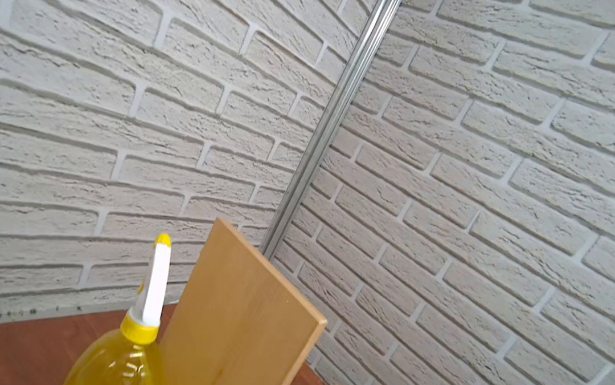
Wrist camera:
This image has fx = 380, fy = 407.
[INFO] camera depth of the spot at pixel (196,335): 359 millimeters
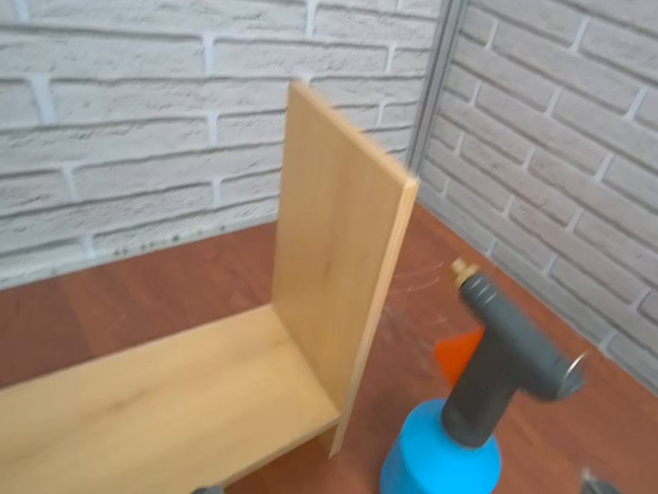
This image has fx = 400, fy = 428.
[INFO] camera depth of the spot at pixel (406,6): 668 millimeters
